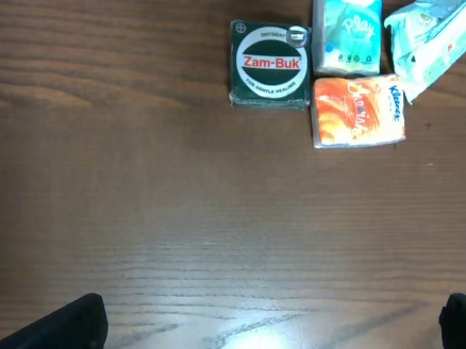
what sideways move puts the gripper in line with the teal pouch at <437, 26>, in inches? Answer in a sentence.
Laterally, the teal pouch at <437, 26> lies away from the gripper tips by 5.1 inches right.
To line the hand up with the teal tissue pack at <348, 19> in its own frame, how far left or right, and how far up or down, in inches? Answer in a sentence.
To center the teal tissue pack at <348, 19> on the tool axis, the gripper moves 2.3 inches right and 3.0 inches up.
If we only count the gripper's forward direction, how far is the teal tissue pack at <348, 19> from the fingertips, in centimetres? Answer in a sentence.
The forward distance from the fingertips along the tool axis to the teal tissue pack at <348, 19> is 22.9 centimetres.
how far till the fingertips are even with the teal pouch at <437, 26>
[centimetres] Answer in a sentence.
The along-axis distance from the fingertips to the teal pouch at <437, 26> works out to 22.6 centimetres.
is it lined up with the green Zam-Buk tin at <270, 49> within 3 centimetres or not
No.
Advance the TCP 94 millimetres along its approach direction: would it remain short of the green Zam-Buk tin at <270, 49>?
Yes.
